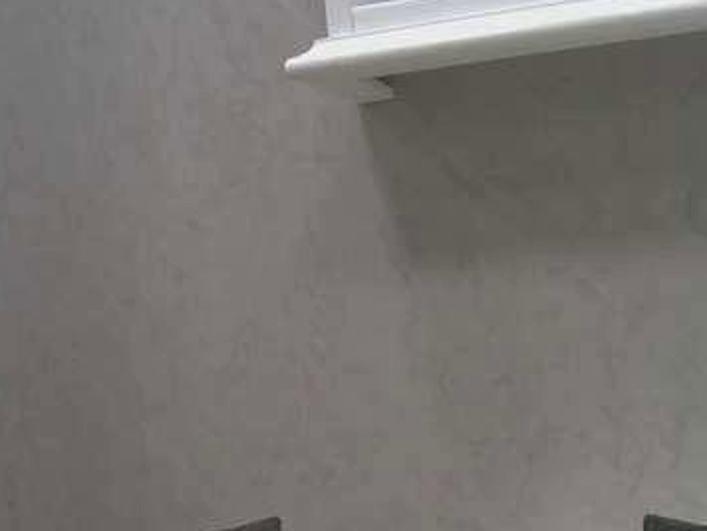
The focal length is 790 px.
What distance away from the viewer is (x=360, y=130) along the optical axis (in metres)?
0.610

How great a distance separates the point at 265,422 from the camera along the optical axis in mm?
658

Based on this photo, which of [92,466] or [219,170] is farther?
[92,466]

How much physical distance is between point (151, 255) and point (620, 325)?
15.41 inches

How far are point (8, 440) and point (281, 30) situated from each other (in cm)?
45.8

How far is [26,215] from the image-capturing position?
0.723 meters

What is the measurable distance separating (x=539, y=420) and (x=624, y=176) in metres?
0.191

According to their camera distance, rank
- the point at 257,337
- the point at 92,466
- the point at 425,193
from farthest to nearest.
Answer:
the point at 92,466 → the point at 257,337 → the point at 425,193

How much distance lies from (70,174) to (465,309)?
1.194 feet

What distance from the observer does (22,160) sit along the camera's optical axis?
71.9 cm

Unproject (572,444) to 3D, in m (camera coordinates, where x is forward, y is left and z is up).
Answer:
(0.569, -0.167, -0.136)

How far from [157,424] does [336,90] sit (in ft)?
1.075

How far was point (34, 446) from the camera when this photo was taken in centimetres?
74.2

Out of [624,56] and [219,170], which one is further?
[219,170]

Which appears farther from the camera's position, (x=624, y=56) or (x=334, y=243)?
(x=334, y=243)

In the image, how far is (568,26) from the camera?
17.12 inches

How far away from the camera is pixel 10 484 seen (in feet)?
2.482

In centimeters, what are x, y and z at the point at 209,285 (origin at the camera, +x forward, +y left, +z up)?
(66.6, 11.9, -1.8)

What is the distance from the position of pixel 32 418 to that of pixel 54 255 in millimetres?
157

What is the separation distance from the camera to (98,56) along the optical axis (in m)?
0.685

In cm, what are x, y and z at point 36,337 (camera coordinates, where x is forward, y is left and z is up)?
(73.1, 28.7, -6.7)

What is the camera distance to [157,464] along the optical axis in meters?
0.698

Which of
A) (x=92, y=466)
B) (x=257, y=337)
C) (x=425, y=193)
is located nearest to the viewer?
(x=425, y=193)
